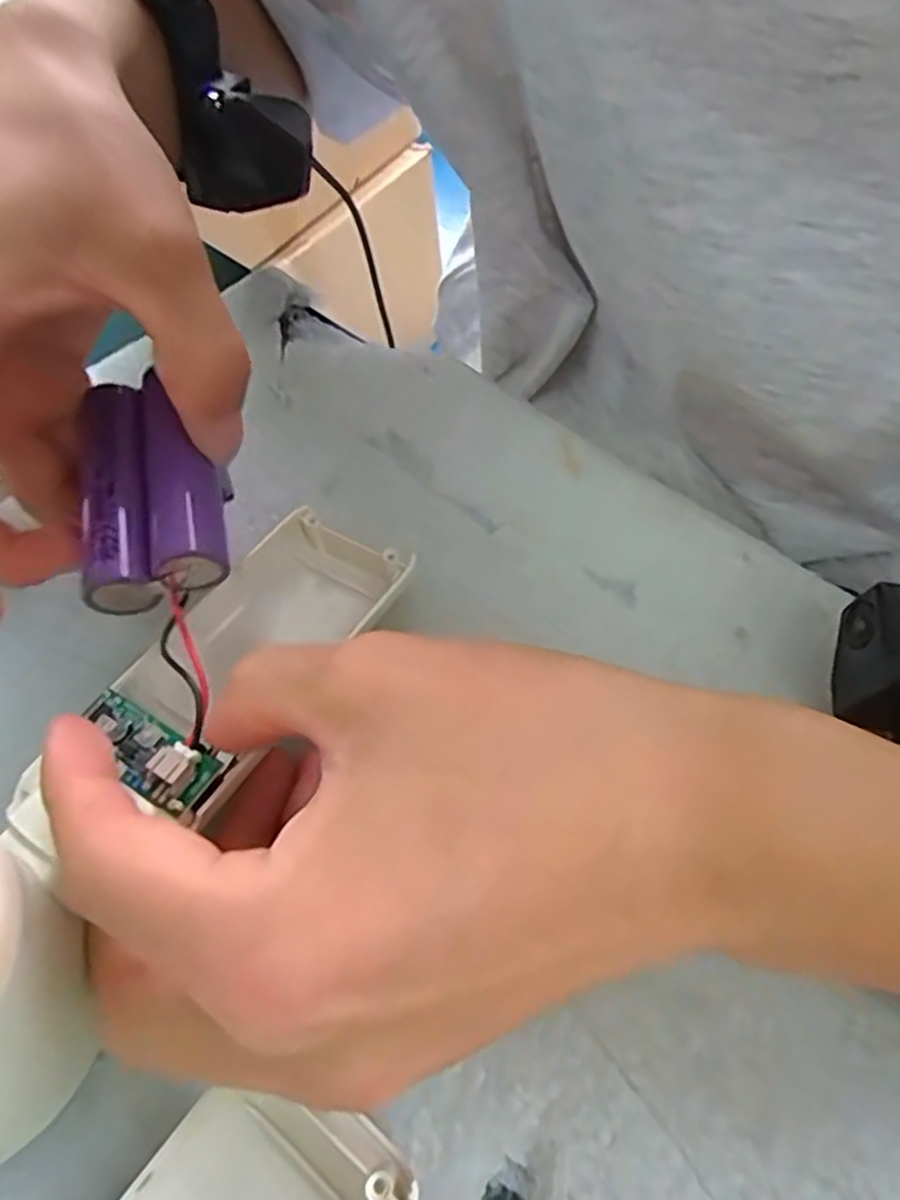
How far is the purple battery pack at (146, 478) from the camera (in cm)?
19.0
